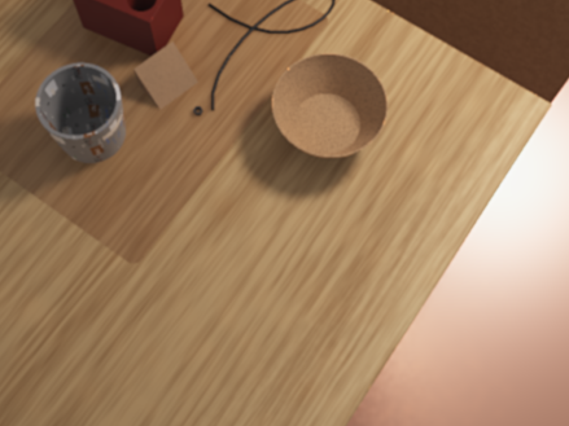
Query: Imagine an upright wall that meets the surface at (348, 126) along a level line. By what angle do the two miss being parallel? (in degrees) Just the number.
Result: 90
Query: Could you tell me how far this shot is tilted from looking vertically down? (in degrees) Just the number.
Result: 20
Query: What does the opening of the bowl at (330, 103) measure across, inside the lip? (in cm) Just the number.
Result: 12.1
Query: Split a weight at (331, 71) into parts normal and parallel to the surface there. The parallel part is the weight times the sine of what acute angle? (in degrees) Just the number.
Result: 63
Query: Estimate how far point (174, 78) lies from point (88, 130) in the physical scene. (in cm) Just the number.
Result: 11.3
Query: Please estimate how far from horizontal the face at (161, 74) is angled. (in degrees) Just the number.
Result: 41
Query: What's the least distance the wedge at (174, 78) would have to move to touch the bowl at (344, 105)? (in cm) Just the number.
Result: 10.7
